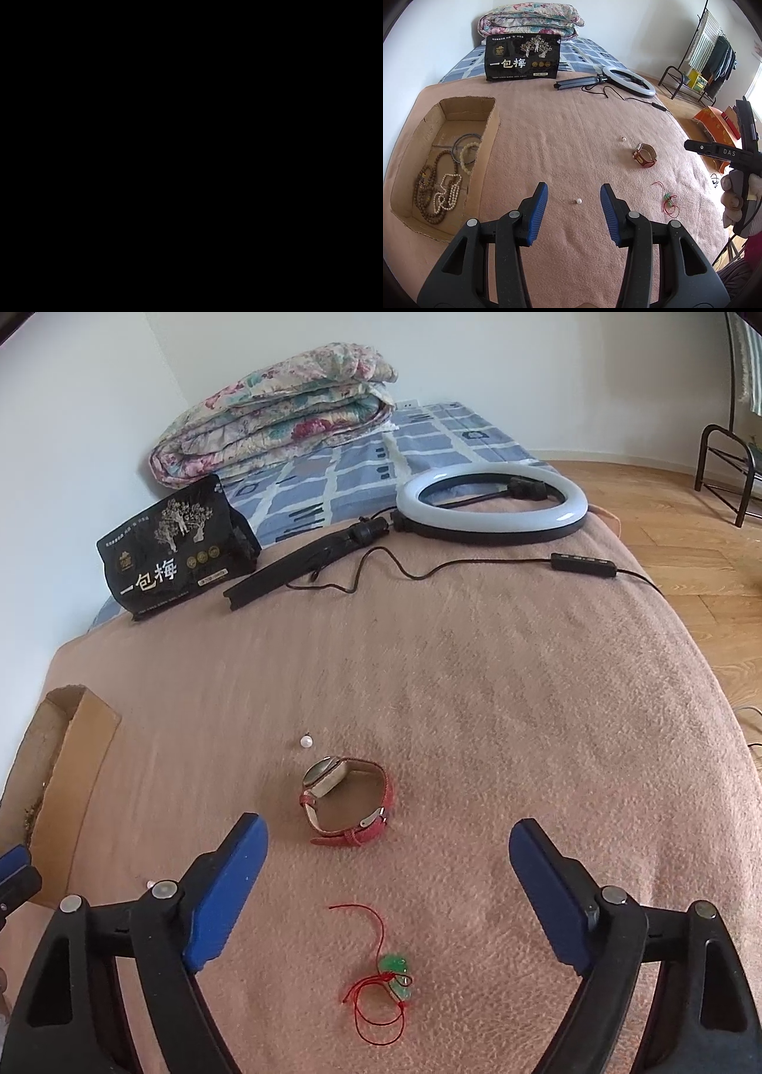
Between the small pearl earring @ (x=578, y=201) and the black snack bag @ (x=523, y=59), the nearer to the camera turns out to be the small pearl earring.
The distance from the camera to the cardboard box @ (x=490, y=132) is 0.225 metres.
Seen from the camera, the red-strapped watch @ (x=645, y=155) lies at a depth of 0.307 metres.
